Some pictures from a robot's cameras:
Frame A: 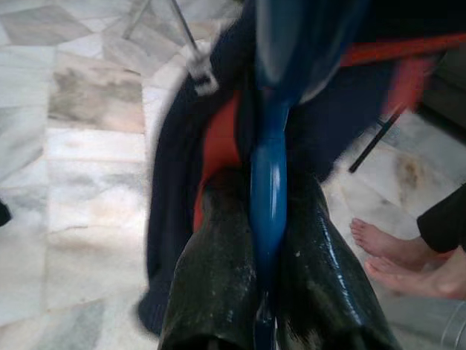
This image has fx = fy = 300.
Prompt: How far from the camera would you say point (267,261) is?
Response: Maybe 68 mm.

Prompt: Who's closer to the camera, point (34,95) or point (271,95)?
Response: Looks like point (271,95).

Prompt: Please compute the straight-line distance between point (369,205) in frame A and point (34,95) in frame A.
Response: Approximately 1179 mm.

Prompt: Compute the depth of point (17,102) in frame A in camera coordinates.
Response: It's about 961 mm away.

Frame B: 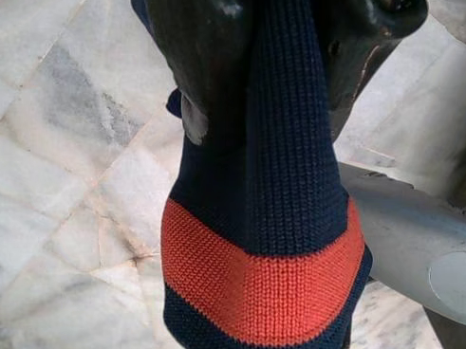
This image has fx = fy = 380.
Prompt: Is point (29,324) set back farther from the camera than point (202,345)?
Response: yes

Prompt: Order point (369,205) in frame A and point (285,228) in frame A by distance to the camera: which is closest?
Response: That would be point (285,228) in frame A.

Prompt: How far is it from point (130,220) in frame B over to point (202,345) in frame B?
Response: I'd say 963 mm.

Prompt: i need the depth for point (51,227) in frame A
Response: Its depth is about 786 mm.

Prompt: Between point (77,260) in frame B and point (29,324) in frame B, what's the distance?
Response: Roughly 281 mm.

